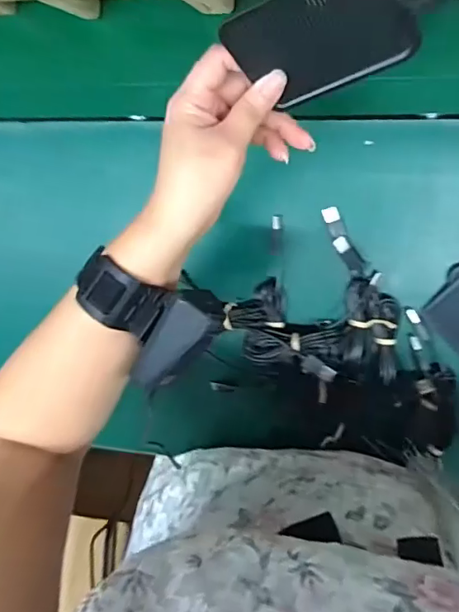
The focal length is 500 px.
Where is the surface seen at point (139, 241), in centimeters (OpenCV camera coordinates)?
(-5.5, -4.3, 30.4)

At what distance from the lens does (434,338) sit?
0.47 metres

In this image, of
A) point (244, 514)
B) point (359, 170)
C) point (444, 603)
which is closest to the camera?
point (444, 603)

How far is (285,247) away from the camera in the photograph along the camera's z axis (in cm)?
47.9

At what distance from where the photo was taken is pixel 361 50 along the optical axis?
29.0 centimetres

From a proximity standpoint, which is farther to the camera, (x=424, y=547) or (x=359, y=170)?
(x=359, y=170)

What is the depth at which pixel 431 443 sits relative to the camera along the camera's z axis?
0.49 meters

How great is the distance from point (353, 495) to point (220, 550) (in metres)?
0.16

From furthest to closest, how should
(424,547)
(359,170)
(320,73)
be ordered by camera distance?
1. (359,170)
2. (424,547)
3. (320,73)

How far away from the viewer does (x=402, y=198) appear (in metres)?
0.46

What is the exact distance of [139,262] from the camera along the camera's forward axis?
0.999 ft

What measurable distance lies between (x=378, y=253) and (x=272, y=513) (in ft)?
0.78

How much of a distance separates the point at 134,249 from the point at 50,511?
0.16m

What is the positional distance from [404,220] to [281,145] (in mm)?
194

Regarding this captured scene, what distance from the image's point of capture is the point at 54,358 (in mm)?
321

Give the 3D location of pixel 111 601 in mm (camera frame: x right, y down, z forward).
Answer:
(-49, 119, 238)

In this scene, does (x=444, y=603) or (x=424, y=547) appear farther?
(x=424, y=547)

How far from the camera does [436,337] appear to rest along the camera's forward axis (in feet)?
1.53

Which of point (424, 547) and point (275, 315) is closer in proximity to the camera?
point (424, 547)

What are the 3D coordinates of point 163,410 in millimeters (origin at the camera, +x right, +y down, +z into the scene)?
(-68, 99, 549)

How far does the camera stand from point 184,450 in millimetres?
558

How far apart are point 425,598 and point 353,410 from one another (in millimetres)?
260
